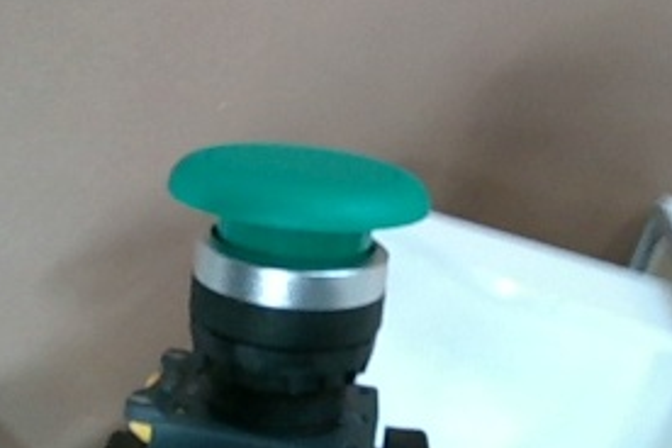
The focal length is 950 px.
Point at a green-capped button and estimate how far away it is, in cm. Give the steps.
Location: (290, 203)
Endpoints: (188, 205), (429, 205)
Apparent size = 429 - 188 = 241 px
True size ~ 3.6 cm
Depth = focal length * true size / apparent size = 950 * 3.6 / 241 = 14.2 cm
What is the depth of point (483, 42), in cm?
46.6
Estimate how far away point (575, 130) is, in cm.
47.3
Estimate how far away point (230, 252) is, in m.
0.139
